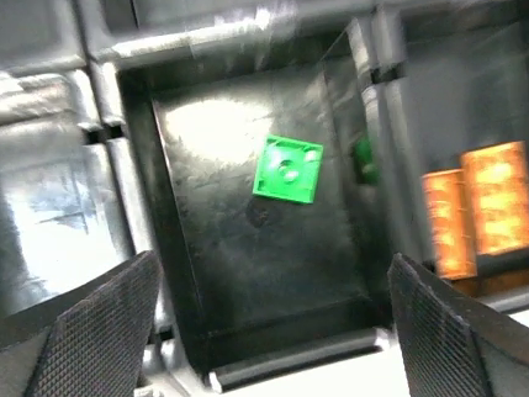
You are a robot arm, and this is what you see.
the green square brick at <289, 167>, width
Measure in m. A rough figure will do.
Roughly 0.03 m.

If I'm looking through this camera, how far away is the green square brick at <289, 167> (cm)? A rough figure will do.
27 cm or so.

